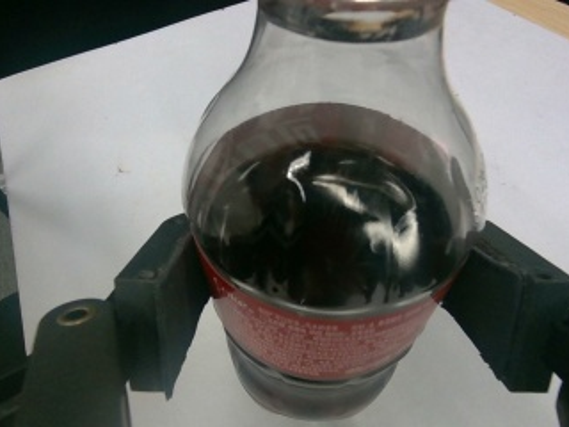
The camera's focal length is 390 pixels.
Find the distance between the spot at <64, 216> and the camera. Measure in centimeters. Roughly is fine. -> 27 cm
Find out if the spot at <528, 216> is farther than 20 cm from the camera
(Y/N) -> Y
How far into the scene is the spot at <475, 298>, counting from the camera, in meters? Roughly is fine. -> 0.08 m
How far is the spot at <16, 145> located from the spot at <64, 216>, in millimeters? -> 103 mm
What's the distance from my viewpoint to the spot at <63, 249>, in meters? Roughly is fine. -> 0.25 m
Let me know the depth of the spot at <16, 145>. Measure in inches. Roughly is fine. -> 13 in
